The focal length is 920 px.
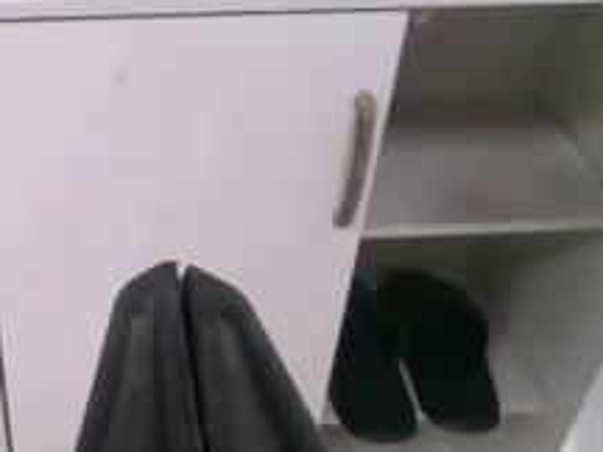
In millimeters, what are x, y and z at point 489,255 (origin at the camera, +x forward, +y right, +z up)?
(794, 149, -27)

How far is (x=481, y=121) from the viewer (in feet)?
2.280

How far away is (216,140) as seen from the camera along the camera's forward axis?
1.484 ft

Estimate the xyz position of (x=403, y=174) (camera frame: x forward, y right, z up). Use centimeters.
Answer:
(62.9, 6.3, 3.2)

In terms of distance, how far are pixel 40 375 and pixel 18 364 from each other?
16mm

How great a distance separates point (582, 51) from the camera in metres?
0.677

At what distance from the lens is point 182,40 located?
420 millimetres

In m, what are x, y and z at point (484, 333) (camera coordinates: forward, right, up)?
(0.725, 0.134, -0.084)

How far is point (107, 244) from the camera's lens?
0.470m

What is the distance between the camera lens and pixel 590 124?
2.172ft

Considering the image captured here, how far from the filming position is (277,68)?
0.440 meters

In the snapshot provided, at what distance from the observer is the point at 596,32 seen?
0.667 meters

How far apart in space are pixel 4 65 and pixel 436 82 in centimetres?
39.1

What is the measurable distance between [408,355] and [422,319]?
0.036 metres

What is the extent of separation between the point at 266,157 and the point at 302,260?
0.233 feet

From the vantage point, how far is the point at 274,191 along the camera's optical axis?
47.7 centimetres
